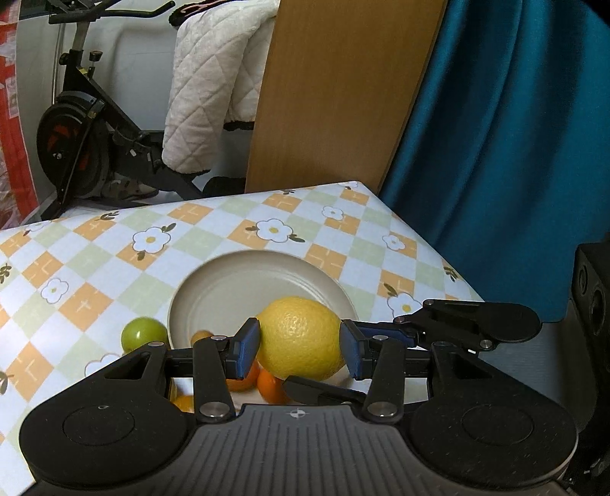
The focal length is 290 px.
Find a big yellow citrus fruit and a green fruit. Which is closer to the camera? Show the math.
Big yellow citrus fruit: pixel (301, 337), depth ≈ 15.0 cm
Green fruit: pixel (142, 332), depth ≈ 22.0 cm
Depths: 15.0 < 22.0
Answer: big yellow citrus fruit
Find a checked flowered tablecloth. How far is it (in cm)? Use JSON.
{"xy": [96, 260], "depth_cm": 31.0}
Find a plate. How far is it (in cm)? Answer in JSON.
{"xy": [212, 282], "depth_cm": 31.5}
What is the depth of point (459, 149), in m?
0.50
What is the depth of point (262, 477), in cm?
3.9
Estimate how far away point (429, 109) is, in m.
0.49
